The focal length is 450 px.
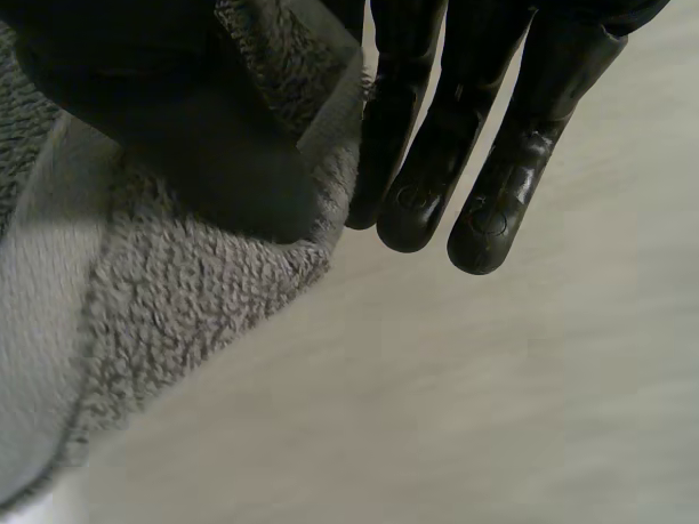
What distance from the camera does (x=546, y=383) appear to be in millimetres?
568

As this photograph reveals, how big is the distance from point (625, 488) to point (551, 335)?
221 millimetres

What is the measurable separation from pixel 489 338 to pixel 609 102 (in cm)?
32.4

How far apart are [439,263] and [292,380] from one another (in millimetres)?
234

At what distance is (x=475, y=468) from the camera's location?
568 mm

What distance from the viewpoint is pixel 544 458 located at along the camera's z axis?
573 millimetres

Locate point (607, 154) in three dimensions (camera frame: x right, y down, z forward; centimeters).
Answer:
(31.6, -13.2, 55.3)

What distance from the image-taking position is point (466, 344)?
565 millimetres

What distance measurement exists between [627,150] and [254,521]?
2.172 feet

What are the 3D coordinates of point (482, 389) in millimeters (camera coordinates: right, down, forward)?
(167, 161, 568)

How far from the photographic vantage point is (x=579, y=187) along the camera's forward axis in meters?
0.556

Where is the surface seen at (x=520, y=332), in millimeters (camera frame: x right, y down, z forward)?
(213, 89, 565)

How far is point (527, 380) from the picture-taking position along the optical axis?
0.568 meters

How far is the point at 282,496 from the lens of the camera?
1.879ft

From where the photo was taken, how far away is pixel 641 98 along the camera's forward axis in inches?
21.65

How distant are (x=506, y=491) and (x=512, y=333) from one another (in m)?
0.202

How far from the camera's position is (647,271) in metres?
0.564

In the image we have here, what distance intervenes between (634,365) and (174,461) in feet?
1.956
